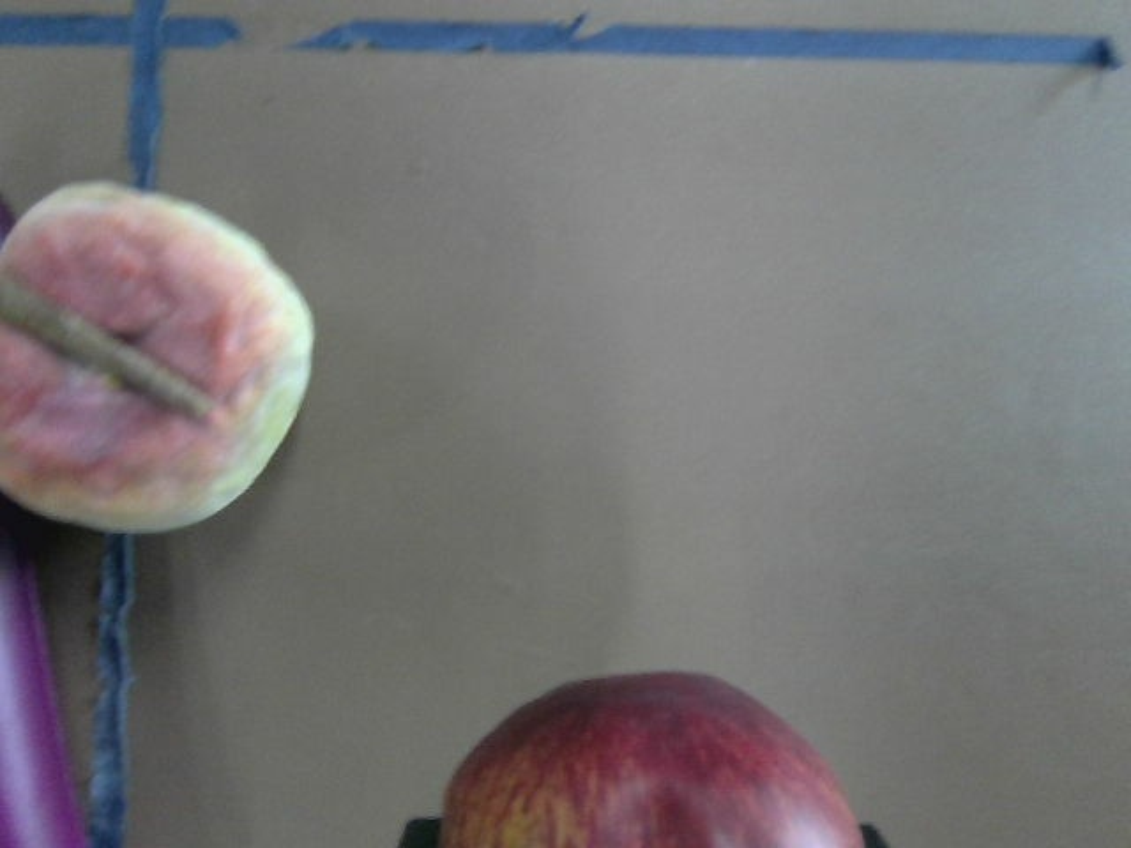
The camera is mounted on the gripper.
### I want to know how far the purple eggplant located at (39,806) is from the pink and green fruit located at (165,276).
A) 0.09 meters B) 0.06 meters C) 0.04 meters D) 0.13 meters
D

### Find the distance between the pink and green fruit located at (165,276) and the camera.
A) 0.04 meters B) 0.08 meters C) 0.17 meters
C

